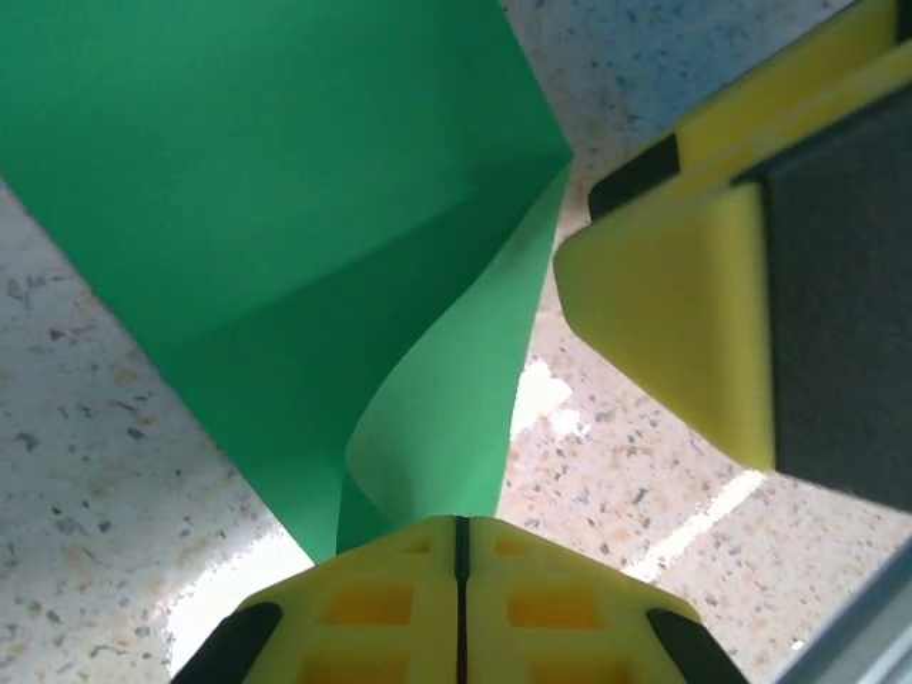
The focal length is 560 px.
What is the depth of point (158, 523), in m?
0.111
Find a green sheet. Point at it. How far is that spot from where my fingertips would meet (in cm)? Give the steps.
Where the fingertips would meet: at (463, 545), depth ≈ 9.3 cm
Green sheet: at (305, 193), depth ≈ 11.3 cm
Forward = object depth - fingertip depth = 11.3 - 9.3 = 2.0 cm
Right of the fingertips ≈ -3.2 cm
Down from the fingertips ≈ -6.4 cm
Total distance = √(forward² + right² + down²) = √(2.0² + (-3.2)² + (-6.4)²) = 7.4 cm
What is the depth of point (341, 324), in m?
0.119
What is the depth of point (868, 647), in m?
0.214
